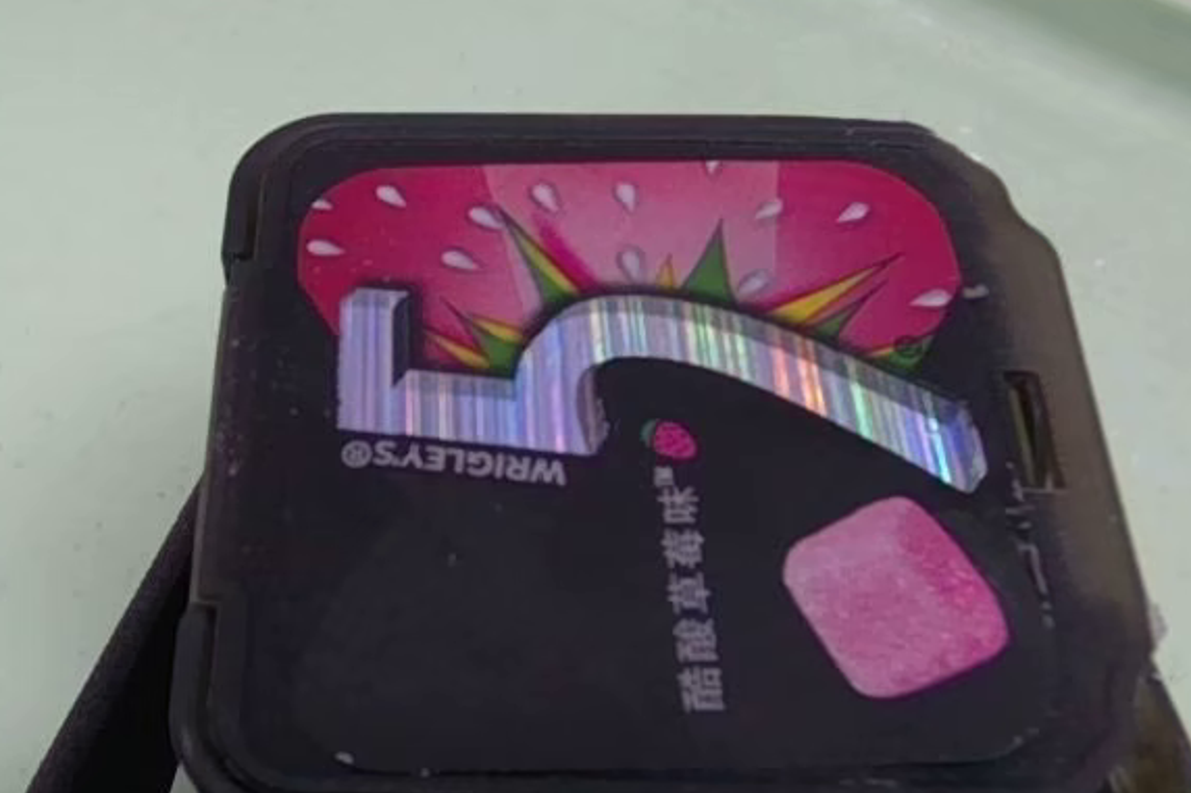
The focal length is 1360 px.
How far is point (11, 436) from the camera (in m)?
0.160
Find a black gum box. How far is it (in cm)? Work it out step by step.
Position in the image: (661, 660)
Edges: (194, 590), (1139, 590)
Span in the image = 1139 - 194 = 945 px
Real span ≈ 4.4 cm
Depth = focal length × real span / span in the image = 1360 × 4.4 / 945 = 6.3 cm
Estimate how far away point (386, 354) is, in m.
0.069
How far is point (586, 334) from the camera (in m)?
0.070
